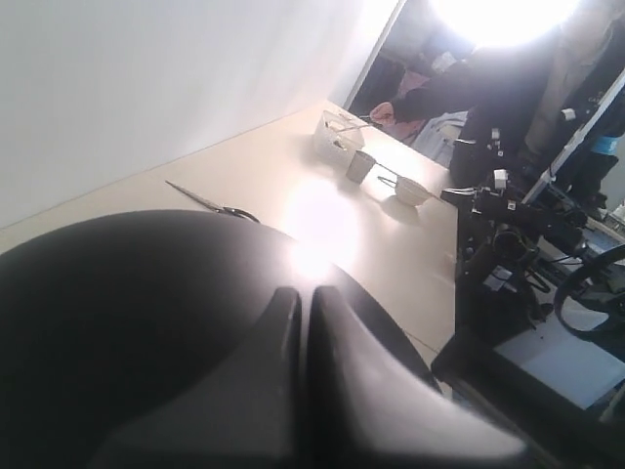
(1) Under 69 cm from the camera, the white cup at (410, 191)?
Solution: no
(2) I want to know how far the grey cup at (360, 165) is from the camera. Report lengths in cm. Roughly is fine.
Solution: roughly 124 cm
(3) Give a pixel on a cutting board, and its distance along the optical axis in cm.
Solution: This photo doesn't show any cutting board.
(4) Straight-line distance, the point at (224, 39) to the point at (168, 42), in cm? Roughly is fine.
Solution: roughly 15 cm
